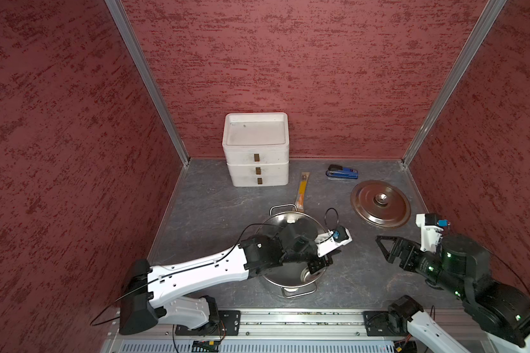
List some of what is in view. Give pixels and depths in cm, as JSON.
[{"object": "steel pot lid", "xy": [381, 204], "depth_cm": 103.8}, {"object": "white three-drawer storage box", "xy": [256, 146], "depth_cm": 93.1}, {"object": "blue black stapler", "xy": [335, 170], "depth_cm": 118.6}]
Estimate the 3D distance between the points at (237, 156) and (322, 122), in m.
0.43
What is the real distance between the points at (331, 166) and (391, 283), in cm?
55.9
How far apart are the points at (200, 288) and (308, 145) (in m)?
0.89
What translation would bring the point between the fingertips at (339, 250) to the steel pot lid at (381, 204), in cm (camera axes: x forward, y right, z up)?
38.4, 27.6, 9.1
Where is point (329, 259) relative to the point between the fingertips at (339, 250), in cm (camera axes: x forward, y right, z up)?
-8.4, -4.4, 0.3
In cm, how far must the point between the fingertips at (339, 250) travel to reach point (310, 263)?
10.4
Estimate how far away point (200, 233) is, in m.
0.96
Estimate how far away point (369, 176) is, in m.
1.17
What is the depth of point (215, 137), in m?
1.17
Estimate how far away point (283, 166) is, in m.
1.02
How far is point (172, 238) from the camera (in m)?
0.95
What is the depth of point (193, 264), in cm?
44.9
